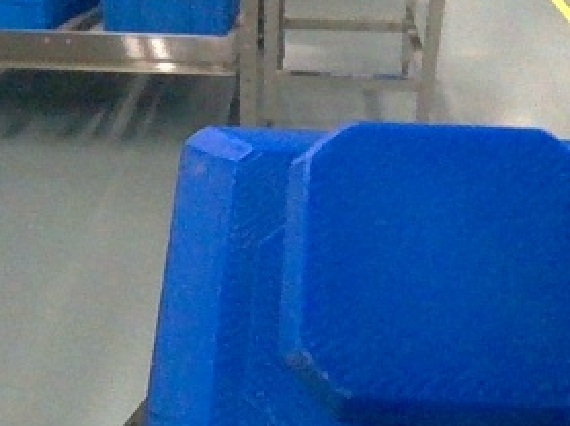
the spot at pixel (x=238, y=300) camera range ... 0.07 metres
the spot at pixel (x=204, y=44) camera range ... 2.13 metres
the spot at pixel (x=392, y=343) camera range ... 0.06 metres
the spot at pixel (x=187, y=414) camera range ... 0.07 metres
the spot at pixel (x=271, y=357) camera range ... 0.07 metres
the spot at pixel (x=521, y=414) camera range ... 0.06 metres
